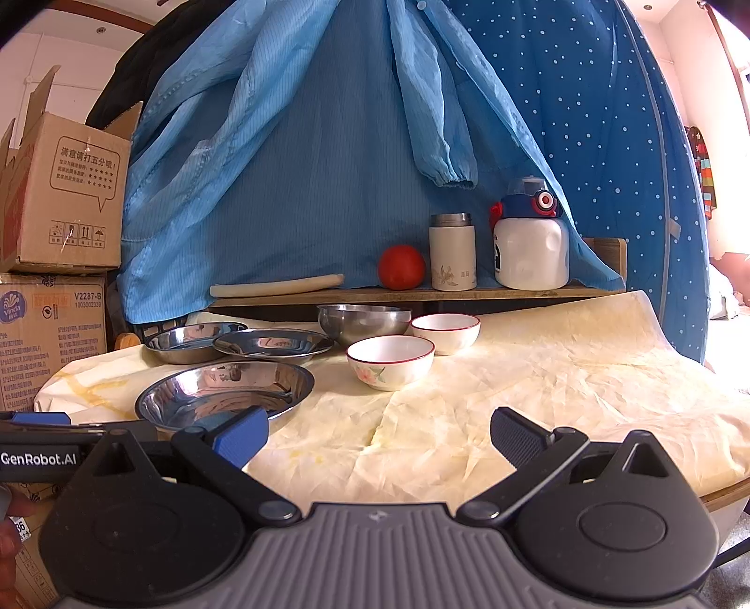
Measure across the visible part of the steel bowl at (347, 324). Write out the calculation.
True size ≈ 11.2 cm
Opposite edges: (320, 326), (408, 326)
Size in pixels = 408 - 320 = 88 px
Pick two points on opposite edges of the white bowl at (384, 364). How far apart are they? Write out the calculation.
True size ≈ 7.7 cm
Opposite edges: (351, 366), (432, 360)
Size in pixels = √((432 - 351)² + (366 - 360)²) = 81 px
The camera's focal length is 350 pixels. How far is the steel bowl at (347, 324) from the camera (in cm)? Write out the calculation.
Depth = focal length · true size / size in pixels = 350 · 11.2 / 88 = 44.5 cm
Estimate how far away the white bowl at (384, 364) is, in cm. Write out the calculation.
Depth = focal length · true size / size in pixels = 350 · 7.7 / 81 = 33.3 cm
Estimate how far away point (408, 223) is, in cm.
51.1
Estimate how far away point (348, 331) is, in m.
0.410
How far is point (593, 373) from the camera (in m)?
0.307
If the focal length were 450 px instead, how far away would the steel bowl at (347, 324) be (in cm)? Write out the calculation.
Depth = focal length · true size / size in pixels = 450 · 11.2 / 88 = 57.3 cm
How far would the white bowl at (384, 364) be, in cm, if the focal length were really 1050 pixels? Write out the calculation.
Depth = focal length · true size / size in pixels = 1050 · 7.7 / 81 = 99.8 cm
